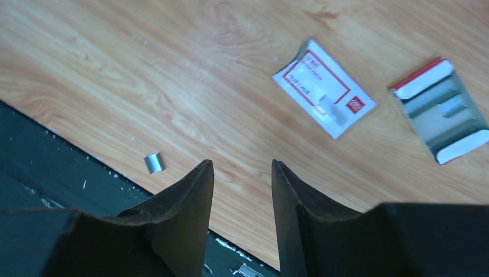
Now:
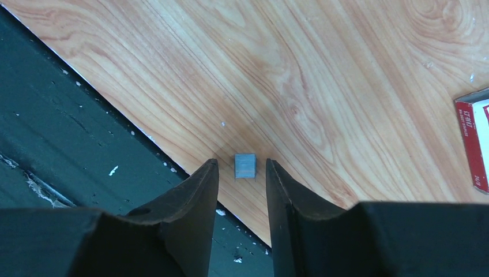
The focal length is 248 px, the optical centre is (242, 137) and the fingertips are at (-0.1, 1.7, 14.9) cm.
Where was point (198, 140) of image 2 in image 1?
[123, 152]
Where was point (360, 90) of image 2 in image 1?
[203, 91]
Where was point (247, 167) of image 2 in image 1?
[155, 163]
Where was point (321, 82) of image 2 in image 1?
[177, 95]
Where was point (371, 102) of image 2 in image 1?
[214, 97]
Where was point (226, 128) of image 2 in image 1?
[135, 141]
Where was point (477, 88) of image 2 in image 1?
[284, 64]
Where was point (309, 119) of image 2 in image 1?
[181, 120]
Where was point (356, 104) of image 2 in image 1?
[205, 101]
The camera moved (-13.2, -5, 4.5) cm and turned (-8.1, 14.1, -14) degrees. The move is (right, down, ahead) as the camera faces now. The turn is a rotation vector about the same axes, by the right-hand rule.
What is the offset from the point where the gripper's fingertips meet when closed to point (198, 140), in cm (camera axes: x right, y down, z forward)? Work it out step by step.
Same point in image 1: (123, 152)
Lens distortion: small
Without the rotation = (123, 152) rotated by (8.1, -14.1, 14) degrees = (39, 73)
Shift in x = 39 − 198 = -159 px
Pixels from centre = 39 − 242 = -203 px
Depth = (focal length × move right − pixels from centre × move ahead) ÷ shift = (248 × (-13.2) − (-203) × 4.5) ÷ (-159) = (-3273.6 − (-913.5)) ÷ (-159) = -2360.1 ÷ (-159) = 14.8 cm
Right of the camera = (x − centre x) × depth ÷ focal length = (198 − 242) × 14.8 ÷ 248 = -2.6 cm
Down from the camera = (y − centre y) × depth ÷ focal length = (140 − 137) × 14.8 ÷ 248 = 0.2 cm
From the fingertips = (right, down, depth) − fingertips = (-2.6, 0.2, 14.8) − (-0.1, 1.7, 14.9) = (-2.5, -1.5, -0.1) cm
If I closed now, would that point be between the fingertips? maybe
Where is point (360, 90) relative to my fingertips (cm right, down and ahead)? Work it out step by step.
Same point in image 1: (203, 91)
Lens distortion: small
Without the rotation = (203, 91) rotated by (8.1, -14.1, 14) degrees = (153, 32)
Shift in x = 153 − 360 = -207 px
Pixels from centre = 153 − 242 = -89 px
Depth = (focal length × move right − pixels from centre × move ahead) ÷ shift = (248 × (-13.2) − (-89) × 4.5) ÷ (-207) = (-3273.6 − (-400.5)) ÷ (-207) = -2873.1 ÷ (-207) = 13.9 cm
Right of the camera = (x − centre x) × depth ÷ focal length = (360 − 242) × 13.9 ÷ 248 = 6.6 cm
Down from the camera = (y − centre y) × depth ÷ focal length = (90 − 137) × 13.9 ÷ 248 = -2.6 cm
From the fingertips = (right, down, depth) − fingertips = (6.6, -2.6, 13.9) − (-0.1, 1.7, 14.9) = (6.7, -4.3, -1.0) cm
If I closed now, would that point be between the fingertips? no
